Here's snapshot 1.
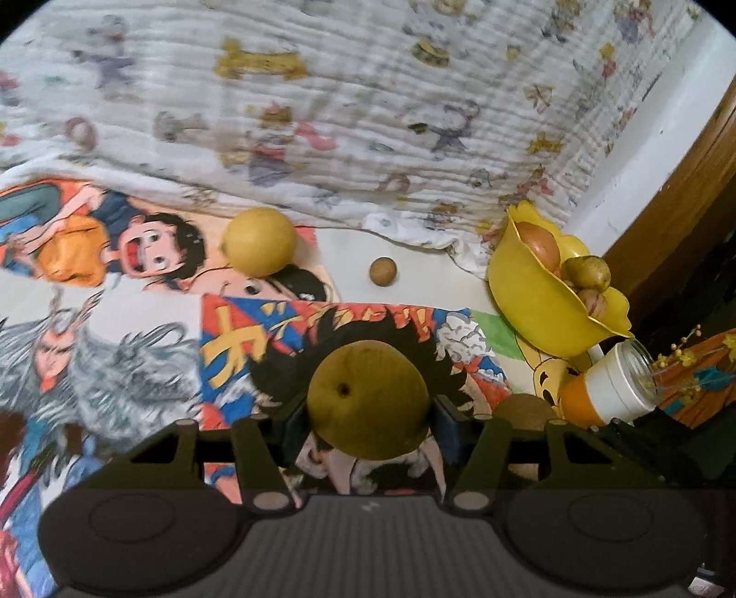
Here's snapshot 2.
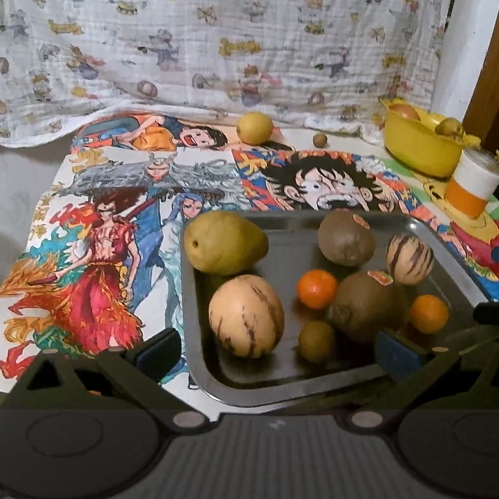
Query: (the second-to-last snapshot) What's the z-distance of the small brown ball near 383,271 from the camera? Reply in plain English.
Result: It's 32.2cm away.
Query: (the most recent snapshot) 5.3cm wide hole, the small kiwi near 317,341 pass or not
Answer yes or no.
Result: Yes.
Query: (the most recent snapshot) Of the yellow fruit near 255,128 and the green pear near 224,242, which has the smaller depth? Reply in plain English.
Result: Pretty sure it's the green pear.
